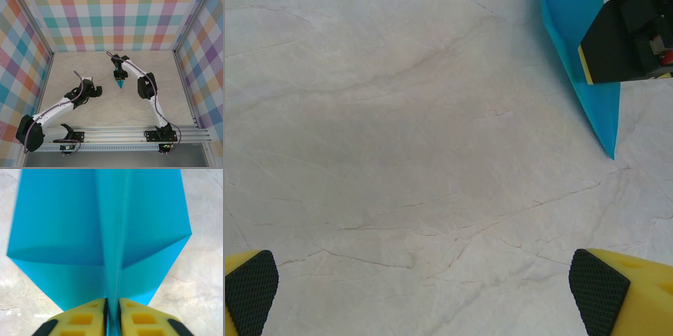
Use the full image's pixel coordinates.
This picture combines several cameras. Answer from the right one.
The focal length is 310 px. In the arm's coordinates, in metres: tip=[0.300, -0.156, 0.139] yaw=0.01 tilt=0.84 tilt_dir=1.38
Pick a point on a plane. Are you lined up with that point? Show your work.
Plane: at (568, 10)
Spot straight below the gripper: (383, 266)
Offset right in the picture ≈ 0.156 m
Offset up in the picture ≈ 0.215 m
Picture right, in the arm's axes = (cos(yaw), sin(yaw)) = (cos(0.01), sin(0.01)) = (1.000, 0.010)
Picture up, in the arm's axes = (-sin(yaw), cos(yaw)) = (-0.010, 1.000)
Move = offset right * picture right + offset up * picture up = 0.156 * (1.000, 0.010) + 0.215 * (-0.010, 1.000) = (0.154, 0.217) m
Goal = tip + move = (0.300, -0.156) + (0.154, 0.217) = (0.454, 0.061) m
Distance to move = sqrt(0.154^2 + 0.217^2) = 0.266 m
Lined up (within 0.02 m)? 0.266 >= 0.02, so no
